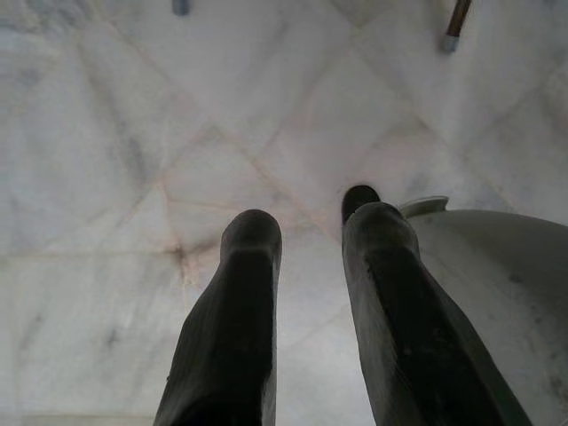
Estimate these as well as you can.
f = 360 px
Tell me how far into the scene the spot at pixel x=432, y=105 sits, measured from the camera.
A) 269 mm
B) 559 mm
B
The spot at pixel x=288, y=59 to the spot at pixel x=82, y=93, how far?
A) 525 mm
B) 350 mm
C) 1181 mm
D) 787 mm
B
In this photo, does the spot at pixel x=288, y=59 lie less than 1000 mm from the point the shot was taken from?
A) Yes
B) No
A
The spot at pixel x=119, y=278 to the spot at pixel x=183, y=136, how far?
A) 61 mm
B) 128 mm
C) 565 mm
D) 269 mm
D
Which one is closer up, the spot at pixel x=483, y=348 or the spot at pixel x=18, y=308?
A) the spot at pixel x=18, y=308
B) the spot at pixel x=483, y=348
B
